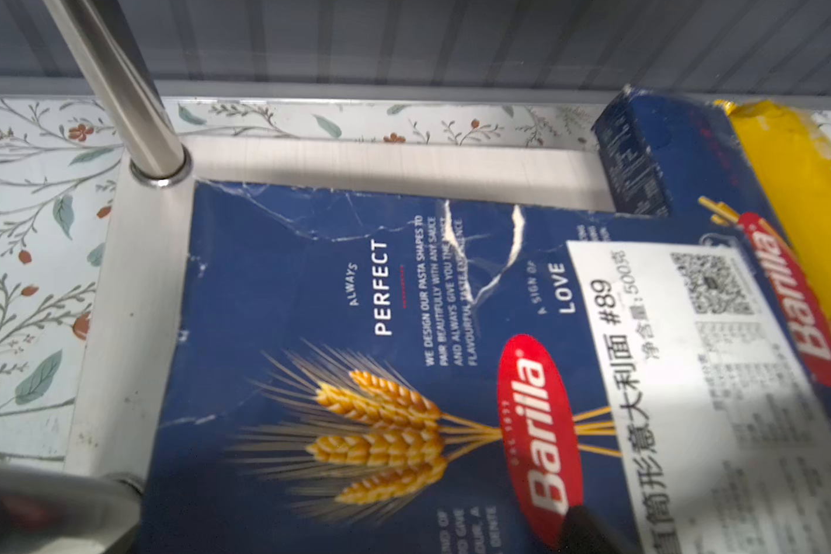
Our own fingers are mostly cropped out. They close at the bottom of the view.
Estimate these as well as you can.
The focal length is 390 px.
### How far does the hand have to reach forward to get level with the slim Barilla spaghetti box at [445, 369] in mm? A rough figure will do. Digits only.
29

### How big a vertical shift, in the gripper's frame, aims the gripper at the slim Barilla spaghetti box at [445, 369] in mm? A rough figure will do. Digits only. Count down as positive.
-24

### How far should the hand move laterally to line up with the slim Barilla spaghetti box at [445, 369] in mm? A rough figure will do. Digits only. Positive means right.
23

